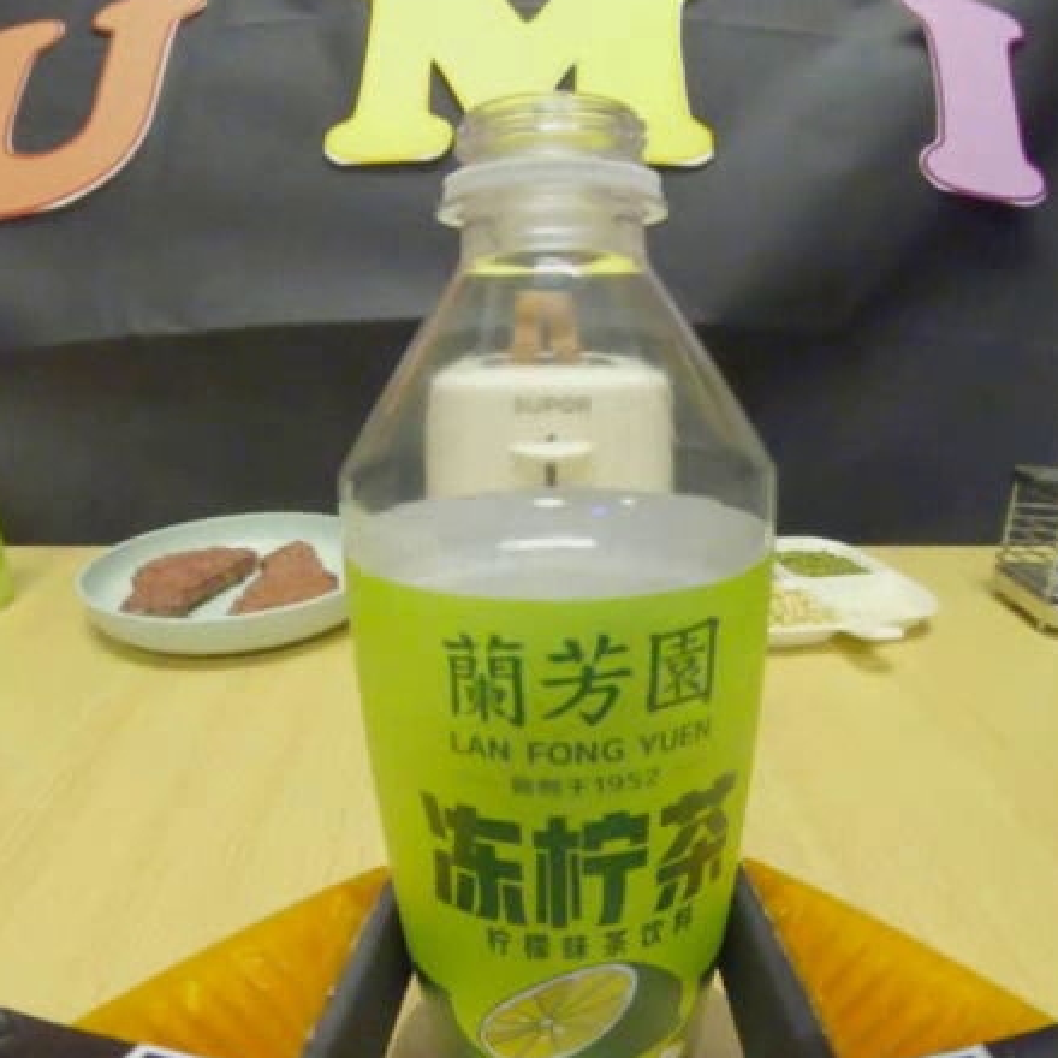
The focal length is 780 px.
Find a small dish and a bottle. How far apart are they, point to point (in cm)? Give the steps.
Small dish: at (205, 633), depth ≈ 34.6 cm
Bottle: at (559, 482), depth ≈ 9.2 cm
Gap across the image ≈ 18.3 cm
Depth gap = 34.6 − 9.2 = 25.4 cm
Straight-line distance = √(gap across the image² + depth gap²) = √(18.3² + 25.4²) = 31.3 cm
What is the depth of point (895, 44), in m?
0.515
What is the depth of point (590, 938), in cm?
10.4
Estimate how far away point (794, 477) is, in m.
0.663
